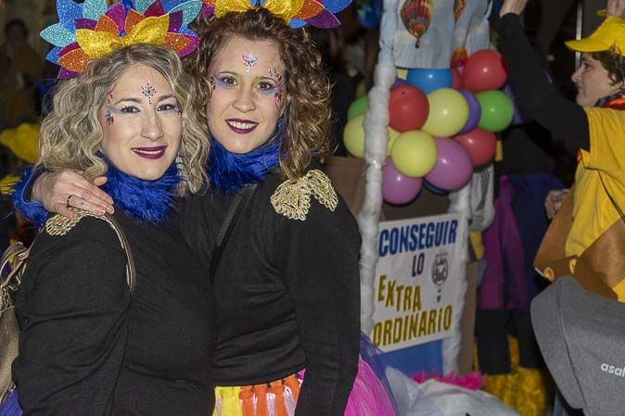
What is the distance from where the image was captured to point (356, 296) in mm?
2811

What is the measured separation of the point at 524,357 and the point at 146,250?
4.51m

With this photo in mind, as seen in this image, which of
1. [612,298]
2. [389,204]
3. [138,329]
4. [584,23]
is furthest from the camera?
[584,23]

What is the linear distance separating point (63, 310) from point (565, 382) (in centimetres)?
187

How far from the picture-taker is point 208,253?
2850mm

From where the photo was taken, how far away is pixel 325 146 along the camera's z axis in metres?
3.03

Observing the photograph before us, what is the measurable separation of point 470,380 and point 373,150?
1.34 m

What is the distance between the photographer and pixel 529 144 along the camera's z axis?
7.04 m

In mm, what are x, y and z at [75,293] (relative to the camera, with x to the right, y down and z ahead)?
(-487, 176, 2386)

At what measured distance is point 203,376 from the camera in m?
2.70

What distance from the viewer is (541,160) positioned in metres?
7.11

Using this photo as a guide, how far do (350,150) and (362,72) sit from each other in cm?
342

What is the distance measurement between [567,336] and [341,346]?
109 centimetres

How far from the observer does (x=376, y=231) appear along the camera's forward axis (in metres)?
5.36

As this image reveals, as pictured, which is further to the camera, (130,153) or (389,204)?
(389,204)

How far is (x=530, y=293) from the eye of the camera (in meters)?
6.80

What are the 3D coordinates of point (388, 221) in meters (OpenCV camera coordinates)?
(0.35, 0.07, 5.58)

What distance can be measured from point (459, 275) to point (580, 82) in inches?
63.6

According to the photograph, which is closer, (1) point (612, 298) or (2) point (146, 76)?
(2) point (146, 76)

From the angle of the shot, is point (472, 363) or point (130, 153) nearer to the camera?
point (130, 153)

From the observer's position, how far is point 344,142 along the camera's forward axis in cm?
583

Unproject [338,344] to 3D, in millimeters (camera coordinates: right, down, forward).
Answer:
(59, 320, 2769)

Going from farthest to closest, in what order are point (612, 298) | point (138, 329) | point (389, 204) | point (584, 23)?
point (584, 23) > point (389, 204) > point (612, 298) > point (138, 329)
